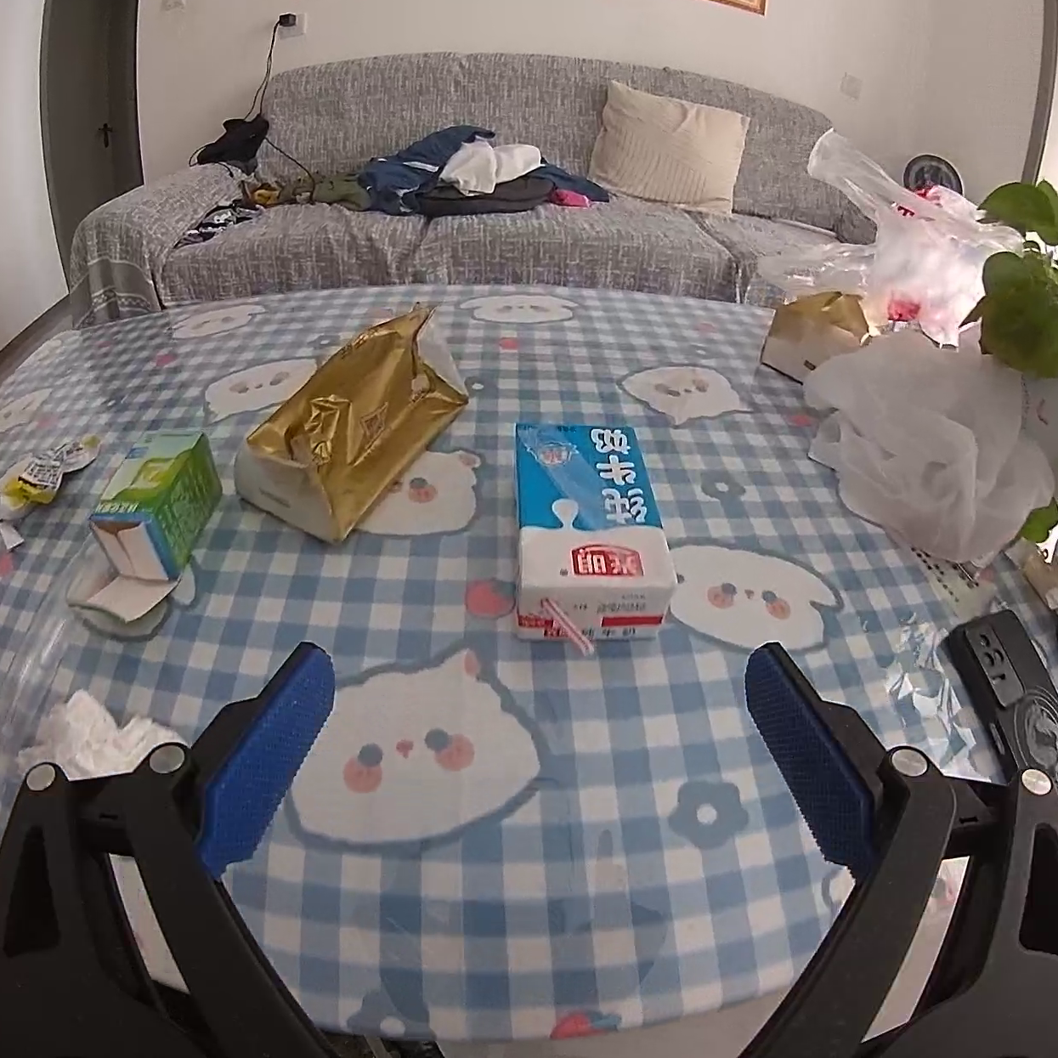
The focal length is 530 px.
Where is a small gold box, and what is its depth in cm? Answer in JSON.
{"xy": [813, 336], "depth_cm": 41.0}
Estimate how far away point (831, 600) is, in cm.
25.7
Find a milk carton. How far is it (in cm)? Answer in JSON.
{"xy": [592, 532], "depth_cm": 22.5}
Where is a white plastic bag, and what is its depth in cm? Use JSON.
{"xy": [932, 455], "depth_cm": 29.4}
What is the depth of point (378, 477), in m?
0.287
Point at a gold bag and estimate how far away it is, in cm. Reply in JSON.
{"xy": [354, 430], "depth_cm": 28.1}
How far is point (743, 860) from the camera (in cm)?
15.9
